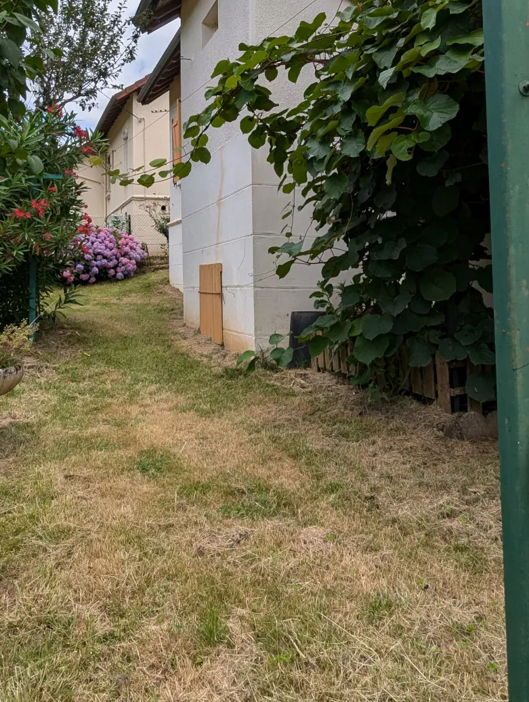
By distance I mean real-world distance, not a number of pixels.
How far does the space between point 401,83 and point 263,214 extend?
2715mm

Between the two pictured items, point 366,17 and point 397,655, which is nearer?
point 397,655

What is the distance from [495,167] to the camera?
0.89m

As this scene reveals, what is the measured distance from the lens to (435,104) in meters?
2.31

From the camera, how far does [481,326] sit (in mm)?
3189

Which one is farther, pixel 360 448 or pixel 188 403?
pixel 188 403

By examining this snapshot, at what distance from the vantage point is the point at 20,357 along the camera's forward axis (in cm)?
536

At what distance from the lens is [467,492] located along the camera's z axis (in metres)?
2.77

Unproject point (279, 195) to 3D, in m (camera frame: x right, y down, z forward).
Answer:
(0.12, -1.35, 5.13)

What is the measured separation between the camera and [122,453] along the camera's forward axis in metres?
3.28

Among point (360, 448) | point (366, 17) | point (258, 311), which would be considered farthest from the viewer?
point (258, 311)

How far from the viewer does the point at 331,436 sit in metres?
3.56

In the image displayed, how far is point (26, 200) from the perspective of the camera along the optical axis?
5436 millimetres

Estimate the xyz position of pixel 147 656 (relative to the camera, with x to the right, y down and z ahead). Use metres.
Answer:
(-0.31, 0.77, 1.68)

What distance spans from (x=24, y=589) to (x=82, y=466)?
1.15 meters

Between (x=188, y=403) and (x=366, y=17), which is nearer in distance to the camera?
(x=366, y=17)

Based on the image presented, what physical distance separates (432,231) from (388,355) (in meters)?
0.73

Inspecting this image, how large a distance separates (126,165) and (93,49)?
4.98 m

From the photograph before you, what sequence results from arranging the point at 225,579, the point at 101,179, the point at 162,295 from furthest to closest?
the point at 101,179 > the point at 162,295 > the point at 225,579

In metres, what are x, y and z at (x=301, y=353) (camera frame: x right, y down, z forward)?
(0.29, -0.01, 5.24)

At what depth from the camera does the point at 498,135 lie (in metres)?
0.88

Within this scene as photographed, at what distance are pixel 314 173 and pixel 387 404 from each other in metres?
1.52

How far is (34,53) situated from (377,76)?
4.81 feet
